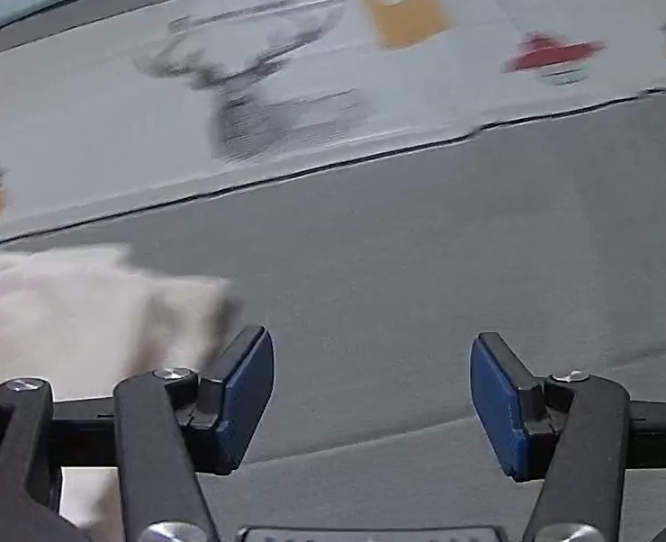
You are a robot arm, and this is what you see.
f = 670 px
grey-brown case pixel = not in view
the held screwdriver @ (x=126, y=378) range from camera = held screwdriver not visible
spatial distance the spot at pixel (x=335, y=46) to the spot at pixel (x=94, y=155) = 223 millimeters
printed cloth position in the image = (x=289, y=69)
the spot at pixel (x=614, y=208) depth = 392 millimeters
